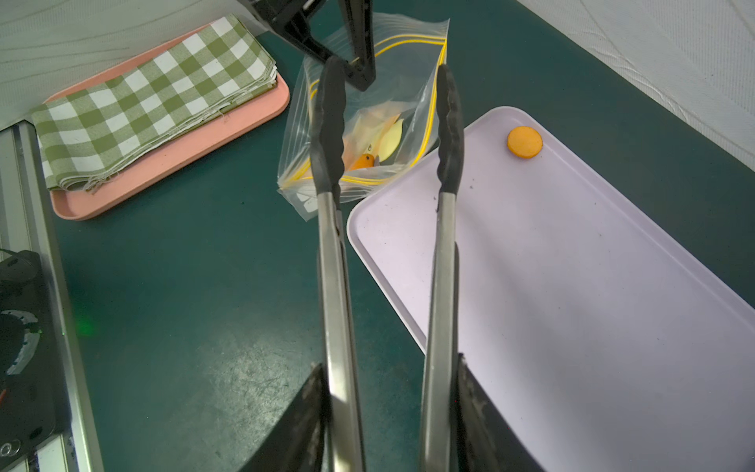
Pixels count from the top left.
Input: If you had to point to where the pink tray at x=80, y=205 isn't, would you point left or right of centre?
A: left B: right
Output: B
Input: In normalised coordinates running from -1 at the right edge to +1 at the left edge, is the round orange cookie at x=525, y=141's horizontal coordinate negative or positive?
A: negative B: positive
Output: A
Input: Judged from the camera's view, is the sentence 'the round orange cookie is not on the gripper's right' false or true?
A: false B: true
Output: A
